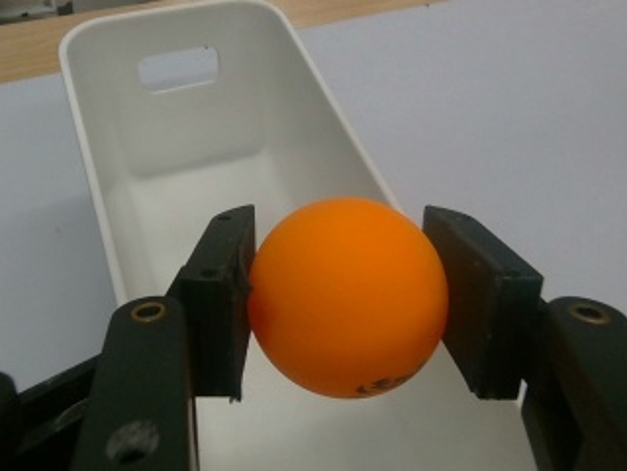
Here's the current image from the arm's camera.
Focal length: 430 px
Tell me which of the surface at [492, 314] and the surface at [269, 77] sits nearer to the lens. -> The surface at [492, 314]
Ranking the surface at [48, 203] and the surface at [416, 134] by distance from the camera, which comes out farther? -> The surface at [416, 134]
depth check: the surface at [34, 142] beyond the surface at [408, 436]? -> Yes
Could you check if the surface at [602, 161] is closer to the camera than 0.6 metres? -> Yes
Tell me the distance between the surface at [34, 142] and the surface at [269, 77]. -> 0.169 metres
